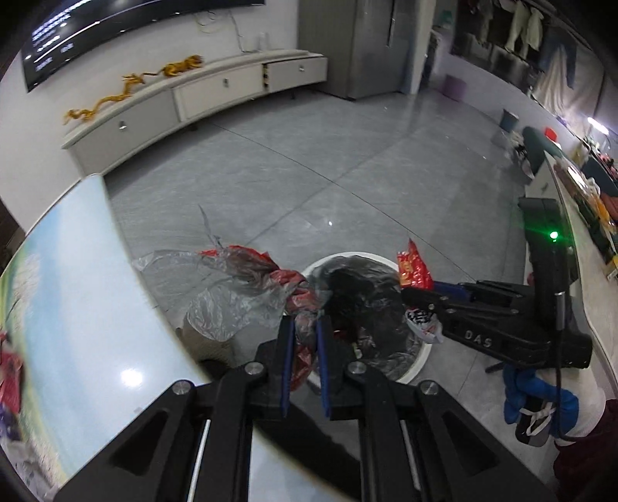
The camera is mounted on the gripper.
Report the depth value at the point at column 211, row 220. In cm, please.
80.2 centimeters
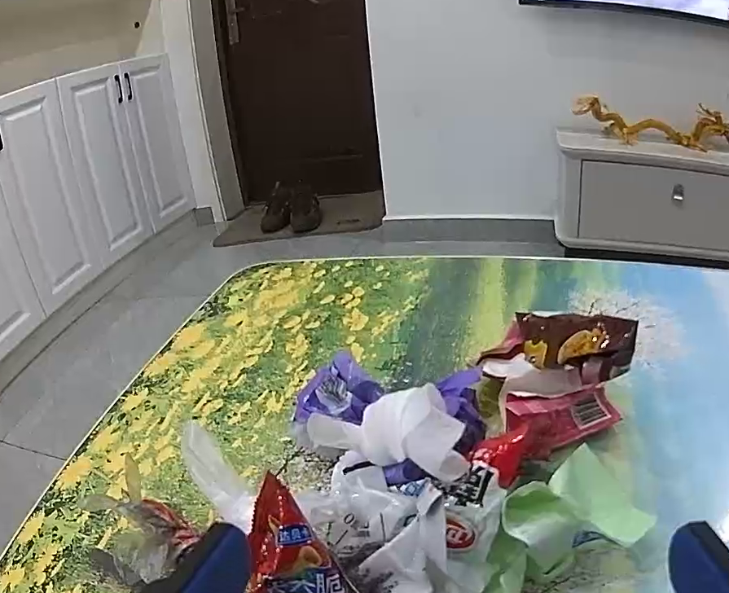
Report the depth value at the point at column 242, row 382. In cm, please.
37.4 centimeters
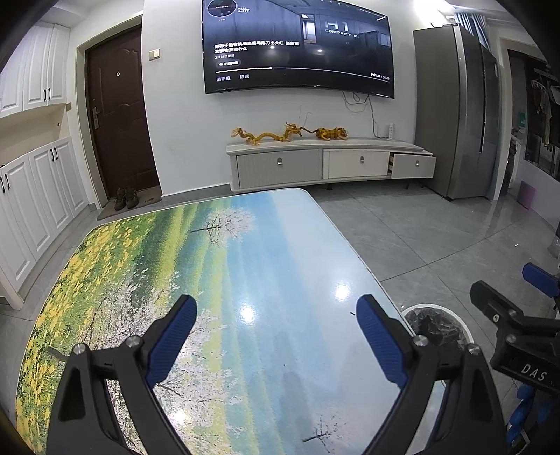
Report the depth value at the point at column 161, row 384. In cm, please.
15.0 centimeters
